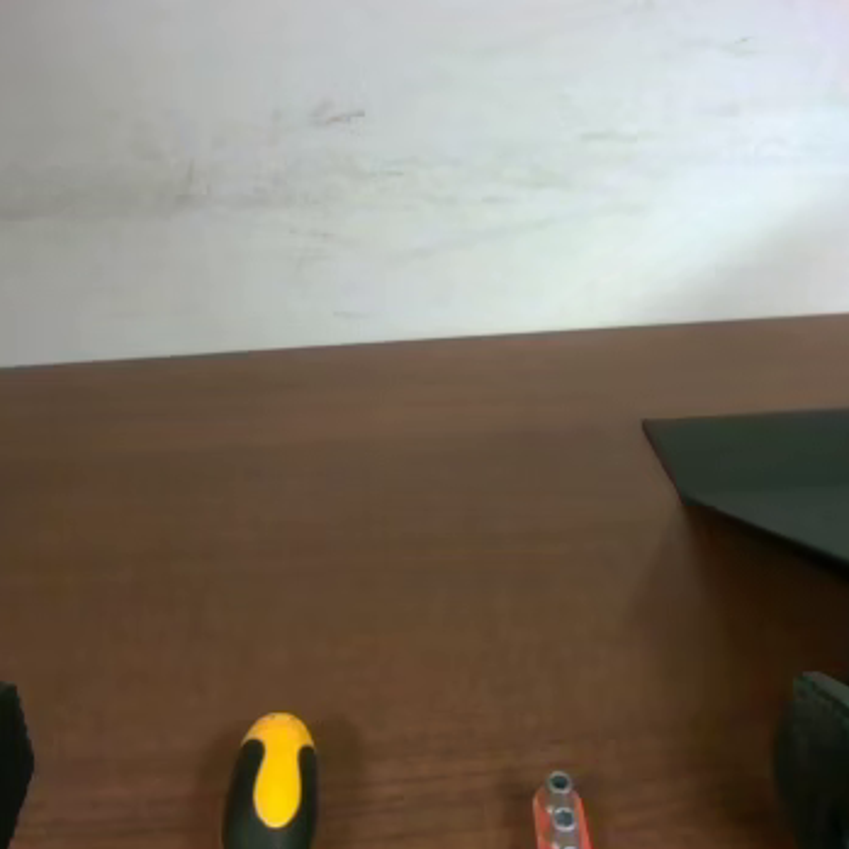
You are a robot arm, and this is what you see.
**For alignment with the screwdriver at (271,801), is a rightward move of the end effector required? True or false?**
False

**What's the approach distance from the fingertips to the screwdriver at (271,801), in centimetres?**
9.9 cm

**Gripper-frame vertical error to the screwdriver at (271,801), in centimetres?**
13.6 cm down

